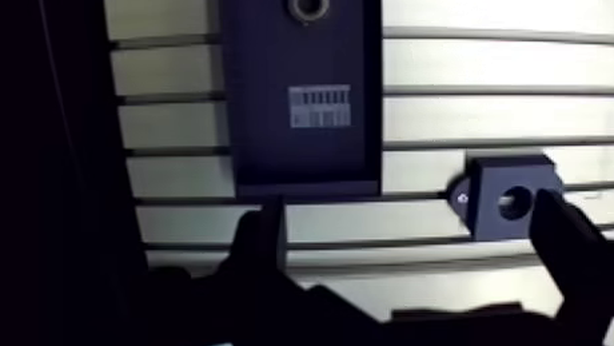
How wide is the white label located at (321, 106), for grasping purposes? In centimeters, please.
My estimate is 3.6 centimeters.
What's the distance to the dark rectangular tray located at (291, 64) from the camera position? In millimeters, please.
Roughly 418 millimeters from the viewpoint.
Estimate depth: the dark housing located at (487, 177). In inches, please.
Somewhere near 17.2 inches.
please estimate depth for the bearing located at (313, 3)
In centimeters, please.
39.8 centimeters or so.
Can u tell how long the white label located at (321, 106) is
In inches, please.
2.0 inches end to end.
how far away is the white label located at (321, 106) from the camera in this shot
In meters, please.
It's 0.430 meters away.
